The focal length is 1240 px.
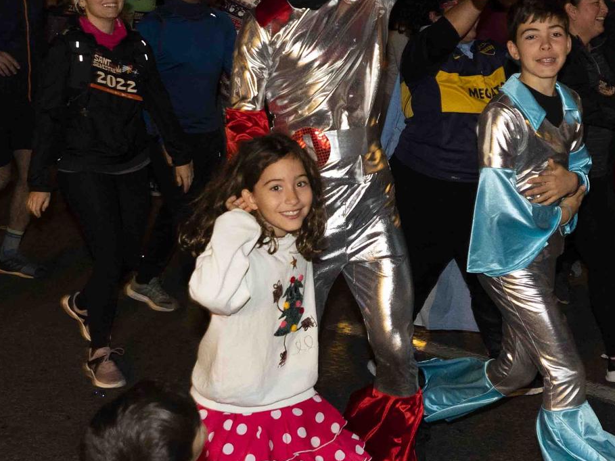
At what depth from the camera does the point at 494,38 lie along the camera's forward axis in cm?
617

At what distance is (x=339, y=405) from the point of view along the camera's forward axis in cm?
575

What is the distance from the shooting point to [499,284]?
14.4 ft

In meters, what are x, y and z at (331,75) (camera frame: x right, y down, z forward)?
(0.08, -0.53, 4.23)

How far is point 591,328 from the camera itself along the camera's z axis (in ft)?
22.5

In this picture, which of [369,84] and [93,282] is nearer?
[369,84]

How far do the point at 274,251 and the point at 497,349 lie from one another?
2785mm

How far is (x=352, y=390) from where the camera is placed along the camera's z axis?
5864 mm

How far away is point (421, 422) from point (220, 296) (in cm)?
170

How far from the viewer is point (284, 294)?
3.65m

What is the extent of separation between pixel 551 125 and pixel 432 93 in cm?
95

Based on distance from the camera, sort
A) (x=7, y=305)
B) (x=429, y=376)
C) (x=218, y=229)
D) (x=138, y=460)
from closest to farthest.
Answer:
(x=138, y=460) < (x=218, y=229) < (x=429, y=376) < (x=7, y=305)

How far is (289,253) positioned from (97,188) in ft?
7.89

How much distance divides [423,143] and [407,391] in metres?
1.26

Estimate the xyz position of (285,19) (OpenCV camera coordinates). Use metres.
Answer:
(-0.07, -0.72, 4.22)

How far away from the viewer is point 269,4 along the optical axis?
4280 millimetres

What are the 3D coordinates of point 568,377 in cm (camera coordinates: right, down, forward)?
(91, 51, 429)

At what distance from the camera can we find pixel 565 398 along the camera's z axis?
4.30 meters

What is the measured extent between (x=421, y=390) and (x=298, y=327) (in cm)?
105

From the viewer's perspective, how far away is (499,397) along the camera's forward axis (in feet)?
15.8

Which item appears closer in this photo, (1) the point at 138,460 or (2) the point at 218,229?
(1) the point at 138,460

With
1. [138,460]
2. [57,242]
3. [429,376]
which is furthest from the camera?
[57,242]

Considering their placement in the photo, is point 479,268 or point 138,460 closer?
point 138,460
